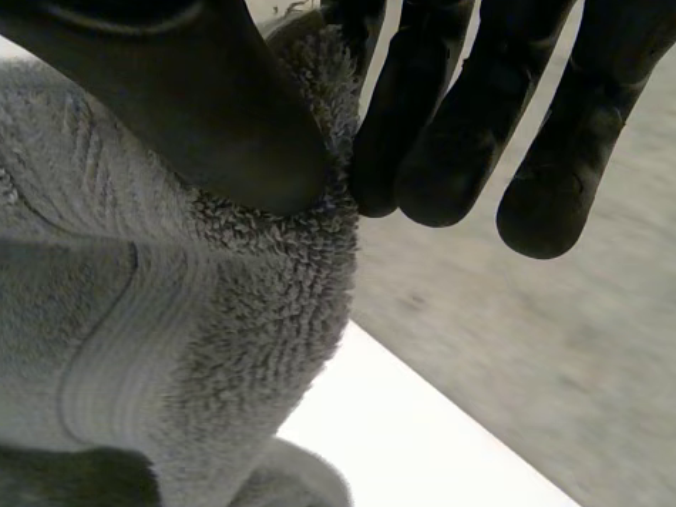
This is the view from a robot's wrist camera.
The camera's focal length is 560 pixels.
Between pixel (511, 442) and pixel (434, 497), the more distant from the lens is pixel (511, 442).
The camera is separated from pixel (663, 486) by 581 mm.
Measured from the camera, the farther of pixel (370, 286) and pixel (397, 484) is pixel (370, 286).
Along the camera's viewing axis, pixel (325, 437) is 536 mm out.
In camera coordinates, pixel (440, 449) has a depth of 598 mm.
